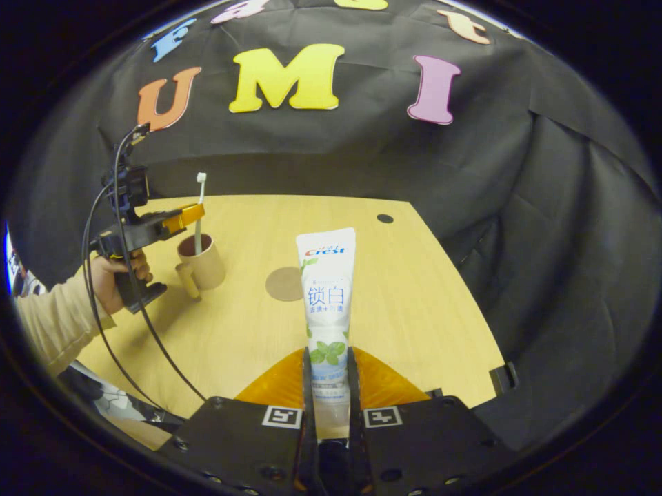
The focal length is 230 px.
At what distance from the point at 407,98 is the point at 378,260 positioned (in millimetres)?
572

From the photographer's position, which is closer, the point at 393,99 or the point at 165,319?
the point at 165,319

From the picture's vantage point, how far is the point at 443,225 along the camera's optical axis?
84.5 cm

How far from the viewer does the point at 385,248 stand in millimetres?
559

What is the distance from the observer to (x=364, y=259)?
1.699 feet

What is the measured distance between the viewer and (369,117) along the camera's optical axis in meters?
0.563

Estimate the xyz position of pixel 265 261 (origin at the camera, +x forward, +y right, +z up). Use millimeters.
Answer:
(481, -148, -33)

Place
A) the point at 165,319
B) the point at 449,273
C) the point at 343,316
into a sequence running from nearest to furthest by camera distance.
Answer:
the point at 343,316, the point at 165,319, the point at 449,273

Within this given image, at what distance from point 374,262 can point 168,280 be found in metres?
0.490

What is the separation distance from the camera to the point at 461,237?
2.897 ft

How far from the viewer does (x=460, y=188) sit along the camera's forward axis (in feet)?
2.348

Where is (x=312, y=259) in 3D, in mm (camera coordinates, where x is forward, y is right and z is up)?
(137, -12, -8)

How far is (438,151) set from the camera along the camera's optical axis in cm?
62.9

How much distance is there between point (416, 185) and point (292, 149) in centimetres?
45.8

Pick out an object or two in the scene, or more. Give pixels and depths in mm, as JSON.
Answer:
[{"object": "desk", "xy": [415, 304], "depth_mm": 418}, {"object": "cup", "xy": [203, 261], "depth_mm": 368}, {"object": "toothpaste", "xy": [326, 304], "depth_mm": 124}, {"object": "round coaster", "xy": [285, 284], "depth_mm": 432}]

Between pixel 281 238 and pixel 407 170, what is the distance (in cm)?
49.8

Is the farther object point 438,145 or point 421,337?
point 438,145

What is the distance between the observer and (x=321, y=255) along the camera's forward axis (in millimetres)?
136
